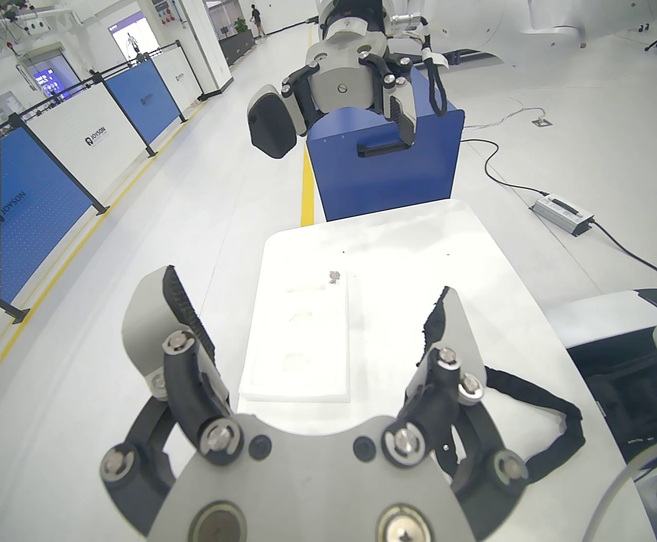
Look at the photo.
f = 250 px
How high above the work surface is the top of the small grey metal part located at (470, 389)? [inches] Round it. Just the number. 15
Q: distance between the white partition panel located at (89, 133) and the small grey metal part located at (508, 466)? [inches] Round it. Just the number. 166
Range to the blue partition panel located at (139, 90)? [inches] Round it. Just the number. 139
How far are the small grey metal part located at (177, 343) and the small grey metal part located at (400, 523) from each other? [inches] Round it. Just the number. 3
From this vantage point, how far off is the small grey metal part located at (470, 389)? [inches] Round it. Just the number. 3
